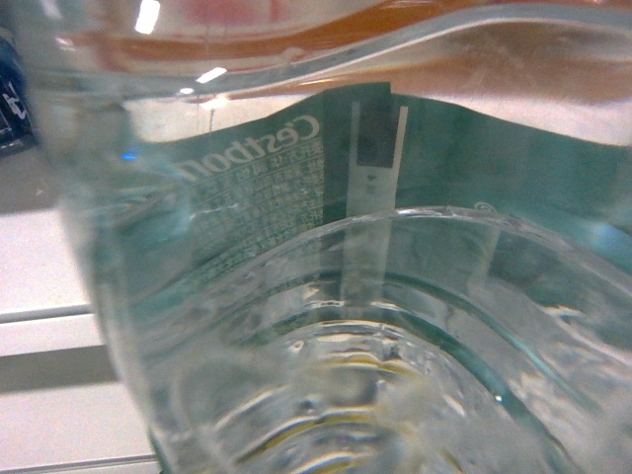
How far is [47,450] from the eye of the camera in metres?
0.511

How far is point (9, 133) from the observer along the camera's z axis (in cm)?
47.7

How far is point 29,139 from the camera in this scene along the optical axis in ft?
1.598

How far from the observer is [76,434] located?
0.514 meters
